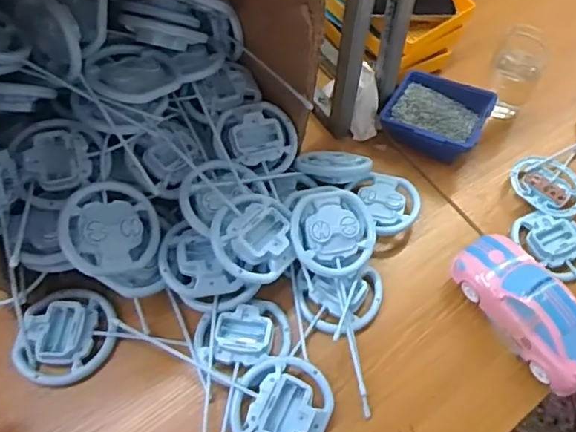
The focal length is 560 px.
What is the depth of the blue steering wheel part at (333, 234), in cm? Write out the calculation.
Endpoints: (334, 188), (334, 278)
Real span: about 10.9 cm
Span in the image = 278 - 188 = 90 px
Distance = focal length * real span / span in the image = 560 * 10.9 / 90 = 67.8 cm
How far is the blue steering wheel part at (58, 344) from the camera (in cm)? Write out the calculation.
Endpoints: (14, 338), (117, 338)
Real span: about 11.6 cm
Span in the image = 117 - 14 = 103 px
Distance = focal length * real span / span in the image = 560 * 11.6 / 103 = 63.1 cm
